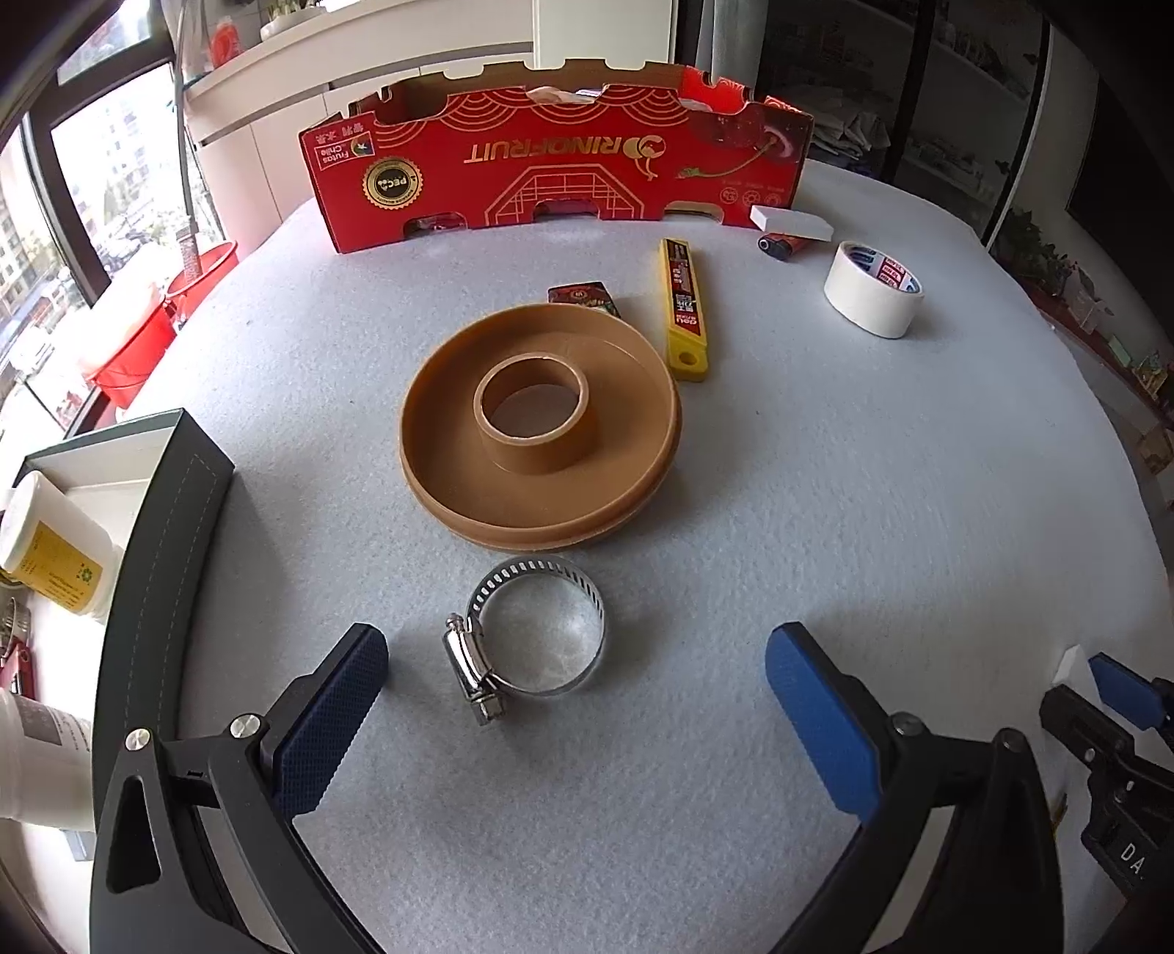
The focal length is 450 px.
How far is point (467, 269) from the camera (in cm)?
20.1
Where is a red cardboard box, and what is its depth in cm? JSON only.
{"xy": [430, 153], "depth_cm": 17.8}
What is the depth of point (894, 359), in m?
0.174
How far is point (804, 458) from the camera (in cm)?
14.2
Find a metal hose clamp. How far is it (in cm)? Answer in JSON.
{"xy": [483, 687], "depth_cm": 9.7}
